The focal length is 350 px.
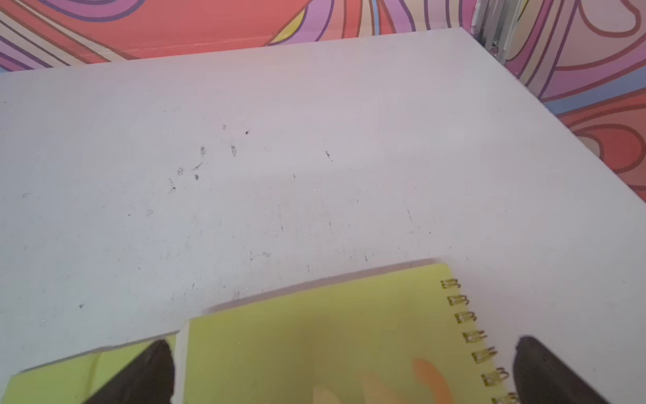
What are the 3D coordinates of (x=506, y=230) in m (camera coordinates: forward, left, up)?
(0.218, -0.117, -0.016)

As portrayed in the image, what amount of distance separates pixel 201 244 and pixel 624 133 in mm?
352

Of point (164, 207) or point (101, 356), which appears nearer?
point (101, 356)

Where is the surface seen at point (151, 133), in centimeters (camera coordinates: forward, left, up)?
(29.3, 13.9, 5.4)

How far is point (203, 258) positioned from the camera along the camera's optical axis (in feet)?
0.71

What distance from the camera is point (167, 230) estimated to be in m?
0.23

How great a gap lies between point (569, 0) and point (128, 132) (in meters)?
0.42

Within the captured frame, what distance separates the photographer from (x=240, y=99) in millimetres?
319

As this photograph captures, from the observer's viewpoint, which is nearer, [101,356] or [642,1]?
[101,356]

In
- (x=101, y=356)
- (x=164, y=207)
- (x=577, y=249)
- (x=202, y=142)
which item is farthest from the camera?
(x=202, y=142)

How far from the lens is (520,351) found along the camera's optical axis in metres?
0.09

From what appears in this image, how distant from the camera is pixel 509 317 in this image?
0.610ft

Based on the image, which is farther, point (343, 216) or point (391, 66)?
point (391, 66)

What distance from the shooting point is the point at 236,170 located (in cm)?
26.2

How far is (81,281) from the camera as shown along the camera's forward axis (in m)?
0.21

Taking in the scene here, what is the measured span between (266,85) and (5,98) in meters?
0.23

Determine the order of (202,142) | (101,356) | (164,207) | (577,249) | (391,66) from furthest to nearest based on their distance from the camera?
1. (391,66)
2. (202,142)
3. (164,207)
4. (577,249)
5. (101,356)

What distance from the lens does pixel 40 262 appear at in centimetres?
22.0

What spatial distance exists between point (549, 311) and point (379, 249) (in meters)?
0.10

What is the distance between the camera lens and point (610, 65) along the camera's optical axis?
281 mm

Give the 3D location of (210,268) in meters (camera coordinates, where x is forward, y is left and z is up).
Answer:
(0.213, 0.064, -0.034)

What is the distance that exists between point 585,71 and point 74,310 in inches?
16.95

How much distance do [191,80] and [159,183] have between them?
0.13 m
